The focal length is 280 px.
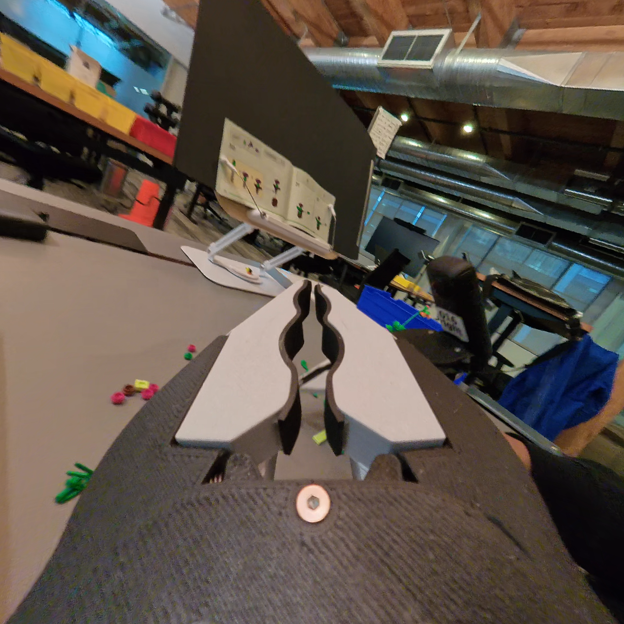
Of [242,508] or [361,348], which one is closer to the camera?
[242,508]

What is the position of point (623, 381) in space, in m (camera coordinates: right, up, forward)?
(2.385, -0.531, 2.105)

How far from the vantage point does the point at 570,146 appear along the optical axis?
3573 mm

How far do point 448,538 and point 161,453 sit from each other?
0.058 m

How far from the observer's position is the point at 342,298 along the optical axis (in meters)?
0.117

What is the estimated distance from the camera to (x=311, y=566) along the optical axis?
4.3 centimetres

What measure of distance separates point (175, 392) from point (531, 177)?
220.23 inches

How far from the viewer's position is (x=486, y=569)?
4.2 cm

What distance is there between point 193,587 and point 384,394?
0.053m

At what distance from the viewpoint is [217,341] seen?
0.308 feet

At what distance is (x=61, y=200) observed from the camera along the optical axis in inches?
18.61

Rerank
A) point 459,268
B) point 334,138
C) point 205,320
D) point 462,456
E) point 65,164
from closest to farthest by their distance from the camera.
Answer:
point 462,456, point 459,268, point 205,320, point 334,138, point 65,164

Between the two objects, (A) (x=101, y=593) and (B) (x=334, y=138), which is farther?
(B) (x=334, y=138)

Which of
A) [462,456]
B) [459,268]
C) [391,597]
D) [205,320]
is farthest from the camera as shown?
[205,320]

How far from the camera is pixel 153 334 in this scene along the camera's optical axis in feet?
0.915

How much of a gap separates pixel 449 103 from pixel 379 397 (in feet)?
17.830

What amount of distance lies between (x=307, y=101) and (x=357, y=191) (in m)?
0.220

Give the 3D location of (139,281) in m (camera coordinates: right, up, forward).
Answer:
(-0.218, 0.039, 0.361)

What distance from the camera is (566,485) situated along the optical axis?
0.267 meters

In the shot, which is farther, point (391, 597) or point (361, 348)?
point (361, 348)

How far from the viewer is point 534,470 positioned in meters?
0.276

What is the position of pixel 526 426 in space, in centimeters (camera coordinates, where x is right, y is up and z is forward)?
(49.7, -26.5, 64.3)

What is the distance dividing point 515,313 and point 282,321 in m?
2.816
